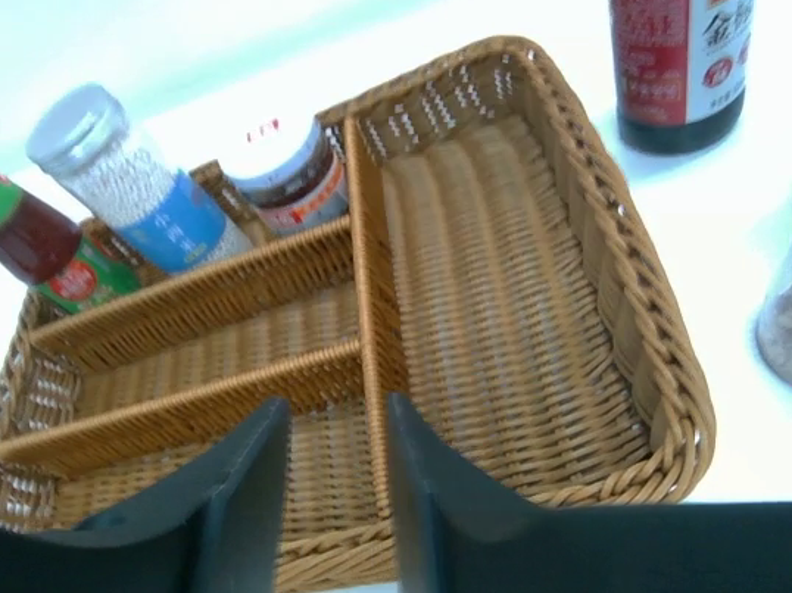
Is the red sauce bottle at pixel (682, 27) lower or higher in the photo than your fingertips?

higher

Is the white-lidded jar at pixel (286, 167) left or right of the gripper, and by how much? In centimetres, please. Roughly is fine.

left 3 cm

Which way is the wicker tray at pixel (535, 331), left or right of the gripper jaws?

right

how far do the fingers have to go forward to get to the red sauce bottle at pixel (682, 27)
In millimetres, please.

about 194 mm

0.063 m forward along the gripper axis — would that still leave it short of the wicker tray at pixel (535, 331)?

yes

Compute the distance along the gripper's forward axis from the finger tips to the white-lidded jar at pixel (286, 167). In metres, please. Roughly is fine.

about 0.19 m

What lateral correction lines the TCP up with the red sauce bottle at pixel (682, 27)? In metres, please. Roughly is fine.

right 0.16 m

